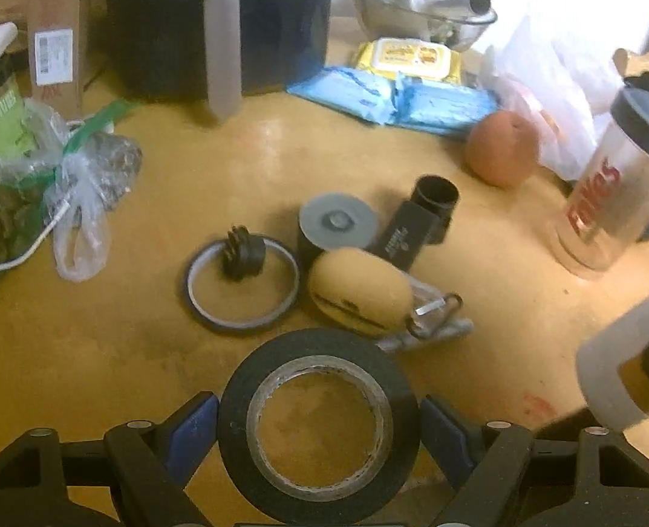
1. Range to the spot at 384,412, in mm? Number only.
146
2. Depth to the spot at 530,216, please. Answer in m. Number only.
0.422
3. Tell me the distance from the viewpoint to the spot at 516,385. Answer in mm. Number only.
304
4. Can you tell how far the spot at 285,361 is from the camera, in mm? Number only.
152
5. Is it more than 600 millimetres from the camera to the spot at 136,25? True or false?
false
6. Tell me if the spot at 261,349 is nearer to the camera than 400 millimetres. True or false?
true
